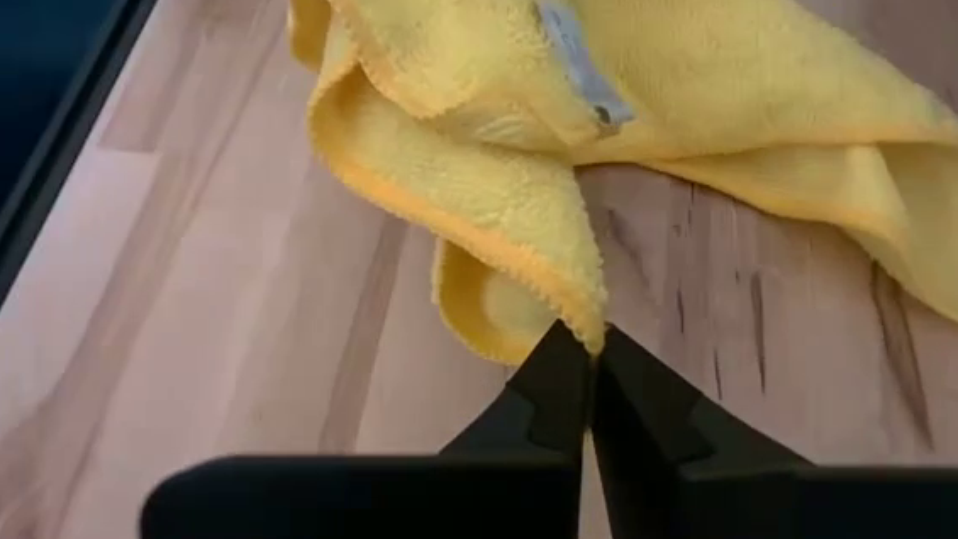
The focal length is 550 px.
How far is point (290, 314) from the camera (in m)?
0.184
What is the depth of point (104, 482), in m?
0.168
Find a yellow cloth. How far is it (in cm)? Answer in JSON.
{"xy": [784, 119], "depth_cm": 15.8}
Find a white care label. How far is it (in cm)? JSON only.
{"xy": [562, 26], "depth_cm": 11.8}
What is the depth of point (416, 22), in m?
0.112
